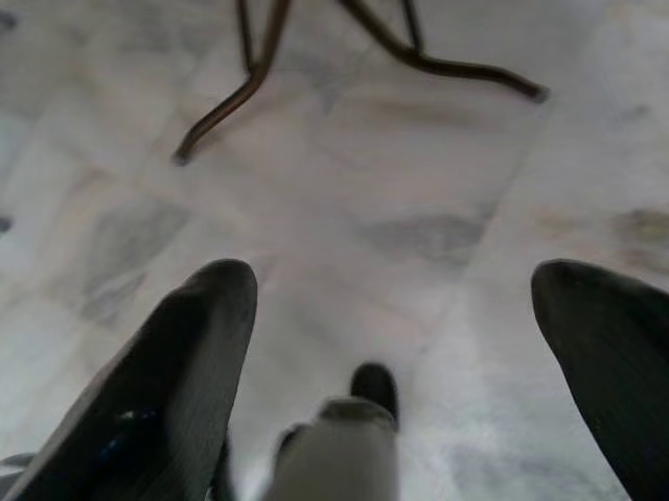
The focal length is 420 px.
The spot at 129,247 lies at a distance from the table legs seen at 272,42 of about 482 mm.
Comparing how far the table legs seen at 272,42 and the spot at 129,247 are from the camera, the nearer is the table legs seen at 272,42.
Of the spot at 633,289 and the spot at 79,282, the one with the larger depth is the spot at 79,282.
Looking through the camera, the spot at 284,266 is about 720 mm away.
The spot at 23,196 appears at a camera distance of 863 mm.
